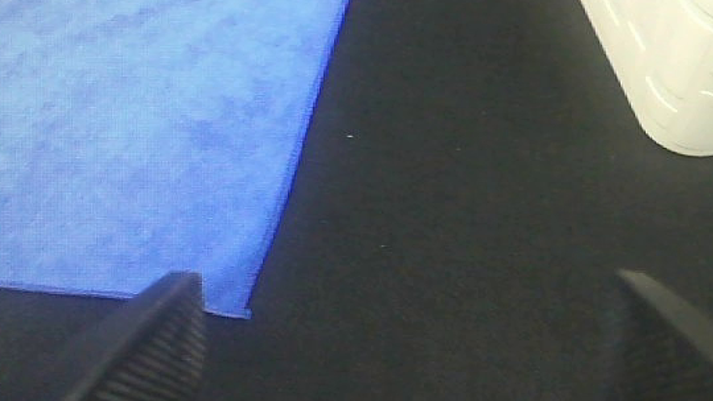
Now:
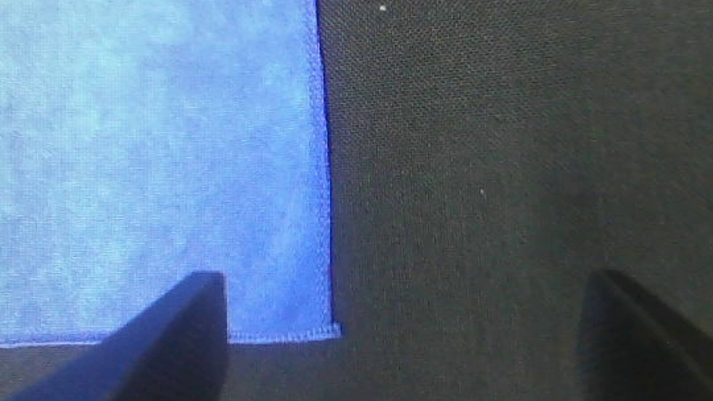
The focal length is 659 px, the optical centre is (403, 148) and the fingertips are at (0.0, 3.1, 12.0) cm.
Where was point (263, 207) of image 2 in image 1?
[223, 224]
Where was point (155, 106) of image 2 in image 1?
[170, 150]
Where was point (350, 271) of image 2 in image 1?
[271, 279]
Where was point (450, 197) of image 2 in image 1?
[359, 245]
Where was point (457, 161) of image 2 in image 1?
[370, 225]
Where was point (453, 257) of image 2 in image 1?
[349, 282]
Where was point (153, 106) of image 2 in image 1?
[169, 150]
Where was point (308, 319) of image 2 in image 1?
[230, 301]
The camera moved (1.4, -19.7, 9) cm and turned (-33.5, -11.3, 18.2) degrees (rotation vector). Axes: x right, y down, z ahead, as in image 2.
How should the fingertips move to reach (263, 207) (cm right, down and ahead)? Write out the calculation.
Match in image 1: (223, 224)
Lens distortion: small
Without the rotation = (223, 224) rotated by (33.5, 11.3, -18.2) degrees = (318, -139)
Shift in y = -139 - 207 = -346 px
Pixels from centre = -139 - 148 = -287 px
Depth = (focal length · move down - pixels from centre · move ahead) / shift = (659 · (-19.7) - (-287) · 9) / (-346) = (-12982.3 - (-2583)) / (-346) = -10399.3 / (-346) = 30.1 cm
Right of the camera = (x - centre x) · depth / focal length = (263 - 403) · 30.1 / 659 = -6.4 cm
Down from the camera = (y - centre y) · depth / focal length = (207 - 148) · 30.1 / 659 = 2.7 cm
From the fingertips = (right, down, depth) - fingertips = (-6.4, 2.7, 30.1) - (0.0, 3.1, 12.0) = (-6.4, -0.4, 18.1) cm
Between the fingers? no
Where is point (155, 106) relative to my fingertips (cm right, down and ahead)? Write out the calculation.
Match in image 1: (170, 150)
Lens distortion: small
Without the rotation = (170, 150) rotated by (33.5, 11.3, -18.2) degrees = (233, -200)
Shift in y = -200 - 106 = -306 px
Pixels from centre = -200 - 148 = -348 px
Depth = (focal length · move down - pixels from centre · move ahead) / shift = (659 · (-19.7) - (-348) · 9) / (-306) = (-12982.3 - (-3132)) / (-306) = -9850.3 / (-306) = 32.2 cm
Right of the camera = (x - centre x) · depth / focal length = (155 - 403) · 32.2 / 659 = -12.1 cm
Down from the camera = (y - centre y) · depth / focal length = (106 - 148) · 32.2 / 659 = -2.1 cm
From the fingertips = (right, down, depth) - fingertips = (-12.1, -2.1, 32.2) - (0.0, 3.1, 12.0) = (-12.1, -5.2, 20.2) cm
Between the fingers? no
